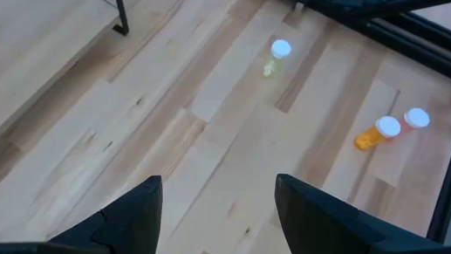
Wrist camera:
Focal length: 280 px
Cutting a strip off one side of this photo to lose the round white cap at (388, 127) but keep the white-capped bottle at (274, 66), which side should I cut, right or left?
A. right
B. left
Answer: A.
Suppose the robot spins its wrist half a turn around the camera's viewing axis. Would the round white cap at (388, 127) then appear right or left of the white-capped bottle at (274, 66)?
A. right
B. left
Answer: B.
